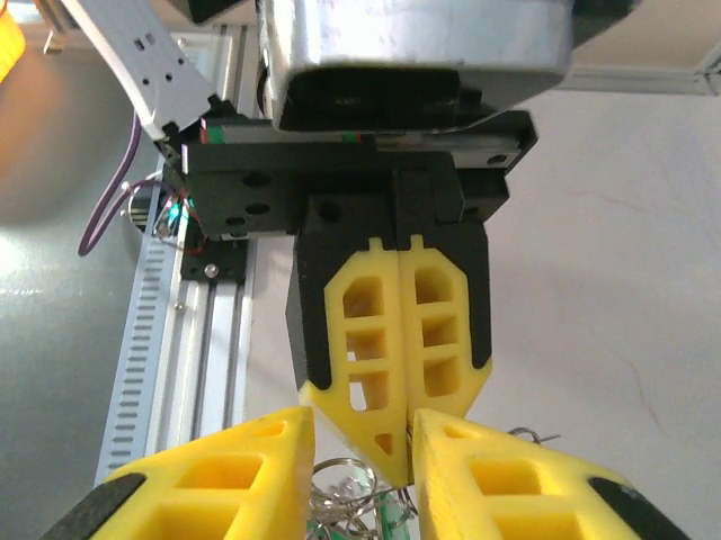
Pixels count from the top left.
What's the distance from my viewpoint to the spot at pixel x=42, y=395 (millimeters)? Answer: 418 mm.
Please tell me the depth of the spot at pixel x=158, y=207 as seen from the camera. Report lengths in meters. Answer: 0.512 m.
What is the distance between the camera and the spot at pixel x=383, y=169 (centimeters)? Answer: 11.4 cm.
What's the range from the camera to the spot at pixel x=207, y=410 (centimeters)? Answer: 42.3 cm.
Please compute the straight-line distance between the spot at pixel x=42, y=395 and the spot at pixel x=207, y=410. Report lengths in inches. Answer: 6.2 in.
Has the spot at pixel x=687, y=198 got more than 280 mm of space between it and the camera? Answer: Yes.
